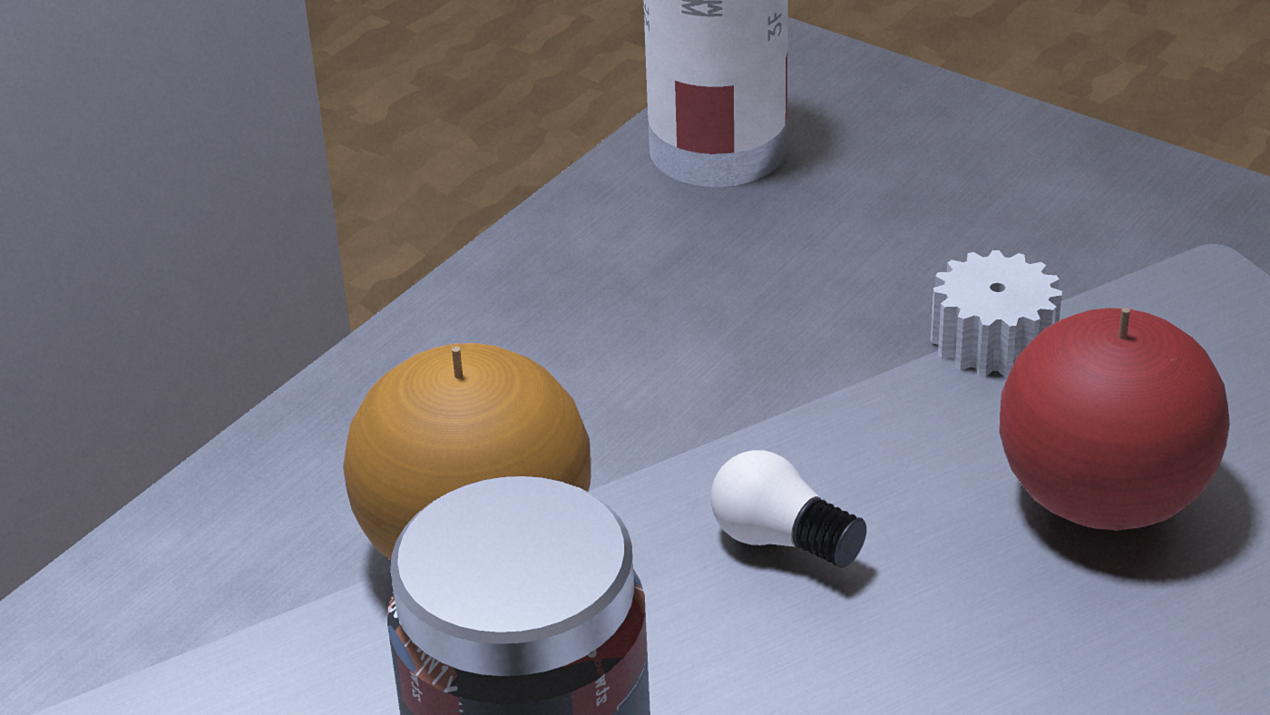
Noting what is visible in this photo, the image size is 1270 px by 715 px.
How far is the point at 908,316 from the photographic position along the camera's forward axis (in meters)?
0.837

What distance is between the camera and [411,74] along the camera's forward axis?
238.7 centimetres

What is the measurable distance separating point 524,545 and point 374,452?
12.1cm

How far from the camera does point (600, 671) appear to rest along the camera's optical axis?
0.584 metres

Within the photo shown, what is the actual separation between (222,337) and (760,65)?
0.471 metres

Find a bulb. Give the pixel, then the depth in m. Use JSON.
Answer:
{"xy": [782, 509], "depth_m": 0.725}

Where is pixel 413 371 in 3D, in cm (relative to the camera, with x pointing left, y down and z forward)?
(6.7, 0.4, 71.1)

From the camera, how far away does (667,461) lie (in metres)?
0.779

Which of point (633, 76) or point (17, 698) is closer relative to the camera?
point (17, 698)

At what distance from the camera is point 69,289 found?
1.147 m

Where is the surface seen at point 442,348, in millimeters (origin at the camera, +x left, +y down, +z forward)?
(59, -3, 723)

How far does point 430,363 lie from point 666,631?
0.108 meters

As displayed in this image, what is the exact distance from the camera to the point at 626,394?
809mm

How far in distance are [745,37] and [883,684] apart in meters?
0.274

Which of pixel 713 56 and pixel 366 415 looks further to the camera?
pixel 713 56

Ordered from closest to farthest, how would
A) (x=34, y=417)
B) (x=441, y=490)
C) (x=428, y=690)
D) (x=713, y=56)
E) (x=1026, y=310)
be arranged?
(x=428, y=690) < (x=441, y=490) < (x=1026, y=310) < (x=713, y=56) < (x=34, y=417)

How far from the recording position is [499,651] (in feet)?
1.870

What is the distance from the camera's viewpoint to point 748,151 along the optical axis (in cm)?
89.7
